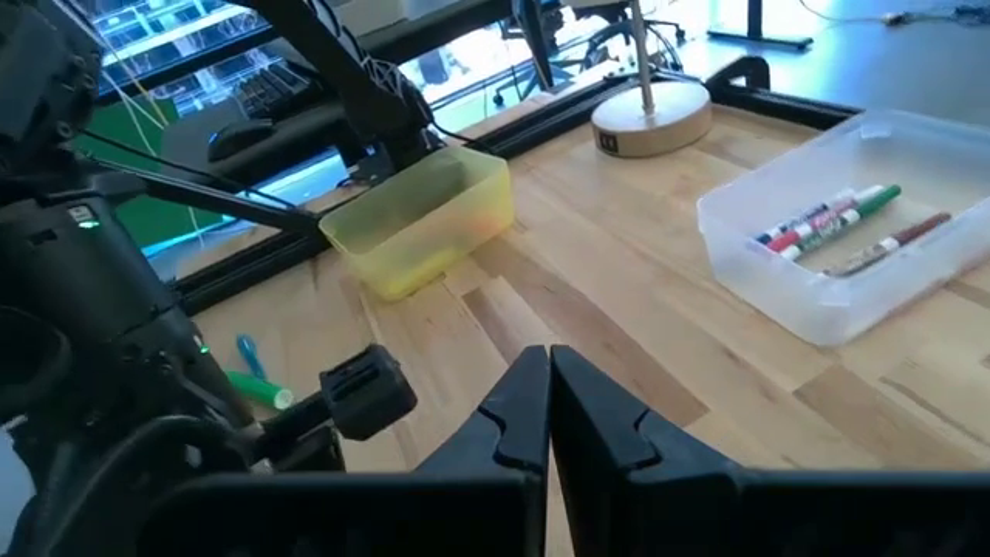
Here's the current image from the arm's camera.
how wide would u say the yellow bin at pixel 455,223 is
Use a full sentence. Edge to edge, the yellow bin at pixel 455,223 spans 0.182 metres.
